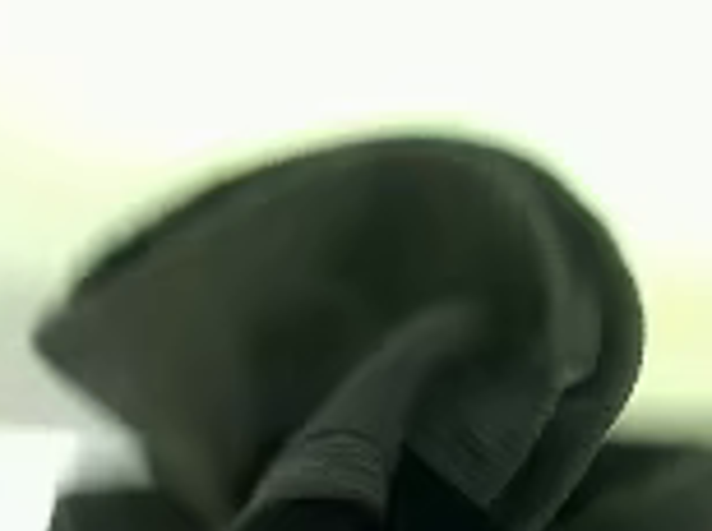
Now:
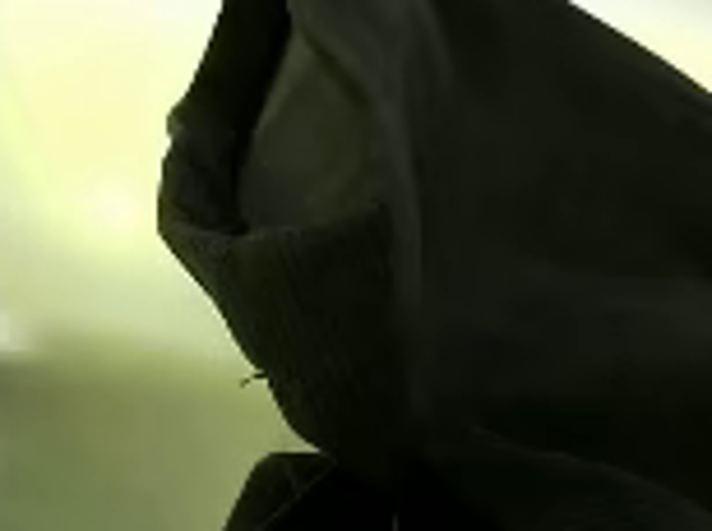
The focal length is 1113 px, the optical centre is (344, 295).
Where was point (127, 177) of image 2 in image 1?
out of view
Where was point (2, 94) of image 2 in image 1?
out of view
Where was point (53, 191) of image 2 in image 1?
out of view
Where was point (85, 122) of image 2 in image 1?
out of view
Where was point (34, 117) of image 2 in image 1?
out of view
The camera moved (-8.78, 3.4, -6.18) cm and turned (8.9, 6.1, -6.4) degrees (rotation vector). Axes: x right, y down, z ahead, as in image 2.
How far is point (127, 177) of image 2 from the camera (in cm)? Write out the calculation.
Match in image 1: out of view, so can't triangulate
Depth by eye ≈ 35.6 cm
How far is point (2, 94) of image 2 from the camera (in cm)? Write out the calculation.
Match in image 1: out of view, so can't triangulate
Depth by eye ≈ 35.7 cm
